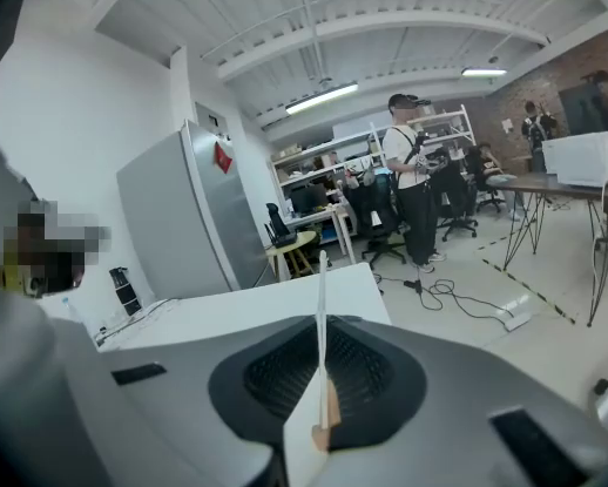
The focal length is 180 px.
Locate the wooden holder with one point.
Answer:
[318,438]

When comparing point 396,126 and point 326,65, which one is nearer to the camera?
point 396,126

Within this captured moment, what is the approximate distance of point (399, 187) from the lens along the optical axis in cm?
141.4

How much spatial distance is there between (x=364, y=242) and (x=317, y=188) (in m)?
1.149

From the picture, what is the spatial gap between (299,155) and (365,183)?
1.739m

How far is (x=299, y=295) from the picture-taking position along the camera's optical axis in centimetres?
53.0

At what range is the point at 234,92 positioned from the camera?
6.426 feet

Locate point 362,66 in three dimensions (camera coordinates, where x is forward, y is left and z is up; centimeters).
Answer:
(189.7, -83.3, 274.3)

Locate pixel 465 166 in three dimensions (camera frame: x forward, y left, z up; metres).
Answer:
(2.176, -2.776, 1.305)

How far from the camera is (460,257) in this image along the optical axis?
4.587ft

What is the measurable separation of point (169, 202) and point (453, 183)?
2.469 m

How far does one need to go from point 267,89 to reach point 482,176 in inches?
143.60

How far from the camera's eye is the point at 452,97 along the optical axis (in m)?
2.292

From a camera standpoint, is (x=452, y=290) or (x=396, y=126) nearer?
(x=452, y=290)

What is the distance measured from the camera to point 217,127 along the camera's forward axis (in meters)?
1.427

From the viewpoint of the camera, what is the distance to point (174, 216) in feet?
2.325

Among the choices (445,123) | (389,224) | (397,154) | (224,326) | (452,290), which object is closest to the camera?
(224,326)

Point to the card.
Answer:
(322, 335)

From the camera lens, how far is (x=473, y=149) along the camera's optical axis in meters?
1.903
